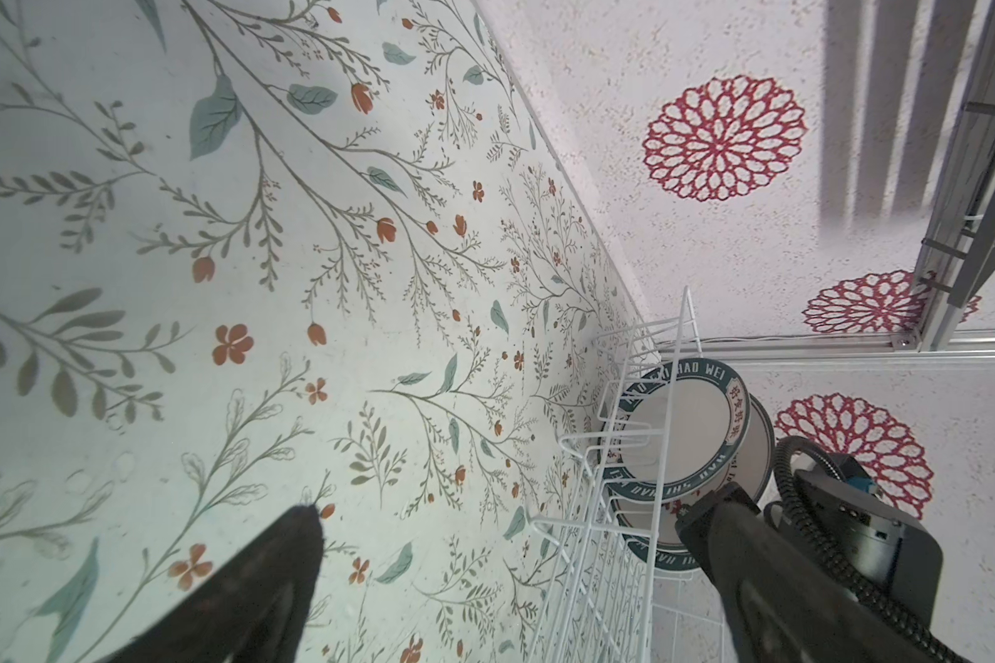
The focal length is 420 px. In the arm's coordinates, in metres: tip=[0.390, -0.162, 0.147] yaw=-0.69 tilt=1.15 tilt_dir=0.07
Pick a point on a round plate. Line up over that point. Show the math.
Round plate: pixel (709, 431)
Spot straight below the gripper: (205, 471)
Gap right in the image ≈ 0.397 m
Gap up in the image ≈ -0.012 m, ignoring height (the point only appears above the landing spot because of the viewpoint)
Image right, in the arm's axes = (cos(yaw), sin(yaw)) = (cos(-0.69), sin(-0.69)) = (0.771, -0.637)
Image up, in the arm's axes = (-sin(yaw), cos(yaw)) = (0.637, 0.771)
Move = gap right × image right + gap up × image up = 0.397 × (0.771, -0.637) + (-0.012) × (0.637, 0.771) = (0.298, -0.262) m
New position = tip + move = (0.390, -0.162) + (0.298, -0.262) = (0.688, -0.424) m
Distance to move = √(0.298² + (-0.262)²) = 0.397 m
Lined up before moving (within 0.02 m)? 0.397 ≥ 0.02, so no
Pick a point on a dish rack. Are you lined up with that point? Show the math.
Dish rack: pixel (596, 611)
Spot straight below the gripper: (205, 471)
Gap right in the image ≈ 0.381 m
Gap up in the image ≈ -0.186 m
Image right, in the arm's axes = (cos(yaw), sin(yaw)) = (cos(-0.69), sin(-0.69)) = (0.771, -0.637)
Image up, in the arm's axes = (-sin(yaw), cos(yaw)) = (0.637, 0.771)
Move = gap right × image right + gap up × image up = 0.381 × (0.771, -0.637) + (-0.186) × (0.637, 0.771) = (0.175, -0.386) m
New position = tip + move = (0.390, -0.162) + (0.175, -0.386) = (0.565, -0.548) m
Distance to move = √(0.175² + (-0.386)²) = 0.424 m
Lined up (within 0.02 m)? 0.424 ≥ 0.02, so no
